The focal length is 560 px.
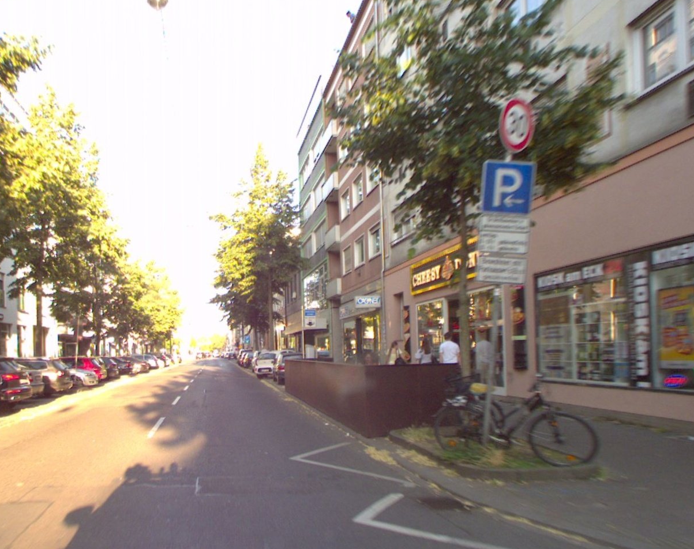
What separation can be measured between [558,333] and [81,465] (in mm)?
9907

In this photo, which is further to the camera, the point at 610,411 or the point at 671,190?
the point at 610,411

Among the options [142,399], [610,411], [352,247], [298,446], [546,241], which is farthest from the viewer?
[352,247]

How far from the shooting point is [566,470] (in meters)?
6.79

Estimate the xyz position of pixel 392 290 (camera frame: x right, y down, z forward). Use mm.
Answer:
(1517, 661, 22870)

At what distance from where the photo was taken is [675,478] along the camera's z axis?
6655 mm

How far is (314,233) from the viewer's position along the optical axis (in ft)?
128

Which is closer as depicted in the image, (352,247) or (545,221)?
(545,221)

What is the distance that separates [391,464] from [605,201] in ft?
21.4

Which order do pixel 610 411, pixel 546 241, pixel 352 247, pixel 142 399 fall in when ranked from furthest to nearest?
pixel 352 247 > pixel 142 399 > pixel 546 241 > pixel 610 411

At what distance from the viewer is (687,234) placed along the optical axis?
386 inches

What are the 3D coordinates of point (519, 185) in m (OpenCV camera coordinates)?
(1.88, -0.98, 7.44)

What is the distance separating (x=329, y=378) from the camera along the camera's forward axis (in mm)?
13119

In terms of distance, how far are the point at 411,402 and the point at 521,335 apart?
182 inches

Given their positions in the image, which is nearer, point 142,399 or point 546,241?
point 546,241

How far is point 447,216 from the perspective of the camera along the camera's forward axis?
9.03 metres

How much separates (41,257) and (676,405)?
21173 mm

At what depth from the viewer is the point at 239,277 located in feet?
115

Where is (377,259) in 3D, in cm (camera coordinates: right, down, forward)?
(103, -56, 2485)

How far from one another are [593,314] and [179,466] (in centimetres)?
851

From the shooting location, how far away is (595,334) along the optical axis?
38.5 feet

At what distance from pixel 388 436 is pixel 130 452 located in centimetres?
432

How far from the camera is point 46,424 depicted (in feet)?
35.4
